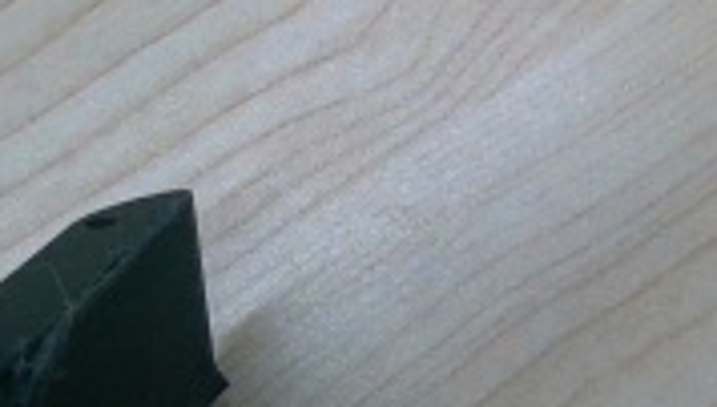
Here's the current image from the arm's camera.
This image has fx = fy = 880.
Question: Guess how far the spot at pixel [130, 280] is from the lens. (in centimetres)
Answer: 8.2

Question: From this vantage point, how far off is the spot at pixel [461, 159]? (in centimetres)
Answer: 12.0

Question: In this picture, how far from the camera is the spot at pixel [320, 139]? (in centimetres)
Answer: 12.4

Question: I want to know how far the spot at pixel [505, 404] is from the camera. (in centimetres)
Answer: 10.3

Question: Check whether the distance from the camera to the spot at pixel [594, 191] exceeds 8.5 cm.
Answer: Yes.

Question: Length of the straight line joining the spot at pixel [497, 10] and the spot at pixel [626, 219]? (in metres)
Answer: 0.038

